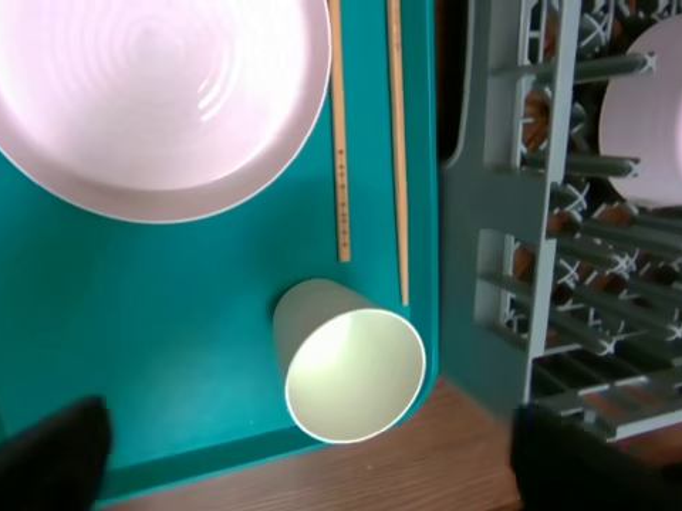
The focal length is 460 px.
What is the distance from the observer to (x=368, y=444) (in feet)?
1.177

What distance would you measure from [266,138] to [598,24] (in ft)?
0.755

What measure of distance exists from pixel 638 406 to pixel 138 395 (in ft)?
1.065

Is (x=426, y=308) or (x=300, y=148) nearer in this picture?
(x=300, y=148)

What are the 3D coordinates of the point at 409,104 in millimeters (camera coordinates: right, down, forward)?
(42, -94, 291)

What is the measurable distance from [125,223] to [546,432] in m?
0.245

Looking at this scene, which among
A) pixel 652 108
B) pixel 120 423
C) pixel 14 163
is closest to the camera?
pixel 14 163

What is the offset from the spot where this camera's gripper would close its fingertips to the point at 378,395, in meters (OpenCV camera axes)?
(0.028, 0.045, 0.168)

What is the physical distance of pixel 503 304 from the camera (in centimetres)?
27.5

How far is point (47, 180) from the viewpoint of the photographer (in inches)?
8.96

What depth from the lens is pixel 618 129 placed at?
27.9cm

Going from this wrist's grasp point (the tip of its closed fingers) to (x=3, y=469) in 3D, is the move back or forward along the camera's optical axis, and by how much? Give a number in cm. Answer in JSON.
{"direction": "back", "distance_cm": 3.4}

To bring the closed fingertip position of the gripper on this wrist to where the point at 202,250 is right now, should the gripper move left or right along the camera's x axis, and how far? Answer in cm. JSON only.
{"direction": "left", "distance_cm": 7.8}

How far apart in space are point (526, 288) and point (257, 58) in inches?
7.67

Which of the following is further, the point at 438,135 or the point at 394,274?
the point at 394,274

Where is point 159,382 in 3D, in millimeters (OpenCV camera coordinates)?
(-118, 83, 292)

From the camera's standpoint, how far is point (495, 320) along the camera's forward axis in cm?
28.3

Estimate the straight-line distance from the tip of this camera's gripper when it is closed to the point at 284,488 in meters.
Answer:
0.292

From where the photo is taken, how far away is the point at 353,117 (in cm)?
28.7

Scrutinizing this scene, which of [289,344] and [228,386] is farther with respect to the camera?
[228,386]

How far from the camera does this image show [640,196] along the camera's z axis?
0.983 ft

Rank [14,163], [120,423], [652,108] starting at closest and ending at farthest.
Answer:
[14,163], [652,108], [120,423]

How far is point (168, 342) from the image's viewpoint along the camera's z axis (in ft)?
0.942

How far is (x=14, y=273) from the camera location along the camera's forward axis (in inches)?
9.81

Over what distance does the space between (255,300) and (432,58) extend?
0.185 metres

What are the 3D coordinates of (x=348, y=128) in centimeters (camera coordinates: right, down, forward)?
(0.4, -7.9, 28.7)

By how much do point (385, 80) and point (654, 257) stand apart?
256 millimetres
